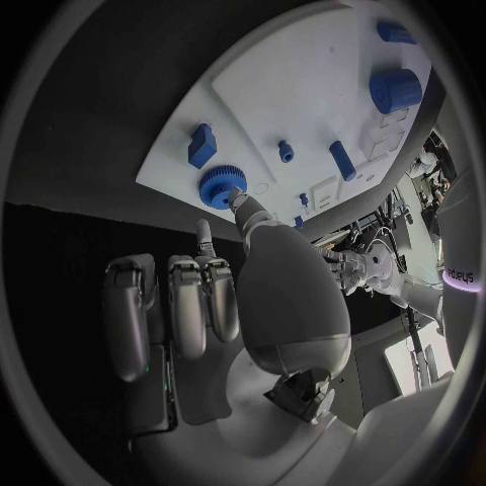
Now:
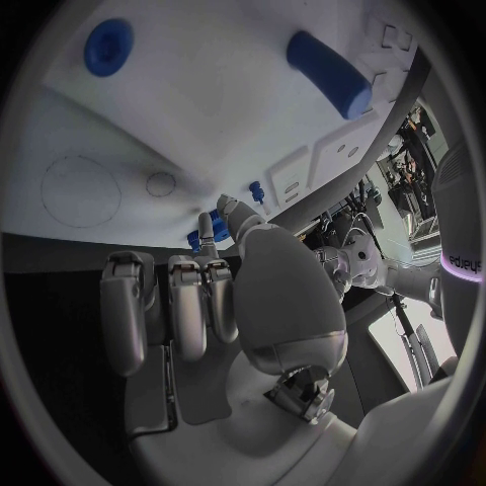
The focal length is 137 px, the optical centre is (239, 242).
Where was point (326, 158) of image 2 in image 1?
[349, 182]
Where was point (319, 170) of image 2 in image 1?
[345, 188]
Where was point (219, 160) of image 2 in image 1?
[292, 182]
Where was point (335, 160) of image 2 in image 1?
[356, 183]
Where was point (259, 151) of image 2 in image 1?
[309, 178]
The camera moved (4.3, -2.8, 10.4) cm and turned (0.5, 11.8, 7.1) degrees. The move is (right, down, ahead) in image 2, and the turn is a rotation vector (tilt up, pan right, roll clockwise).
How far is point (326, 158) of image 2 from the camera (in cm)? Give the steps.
Match in image 1: (349, 182)
Lens distortion: too large to triangulate
Estimated depth ≈ 14.9 cm
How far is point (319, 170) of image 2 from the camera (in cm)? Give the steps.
Match in image 1: (345, 188)
Lens distortion: too large to triangulate
Estimated depth ≈ 17.2 cm
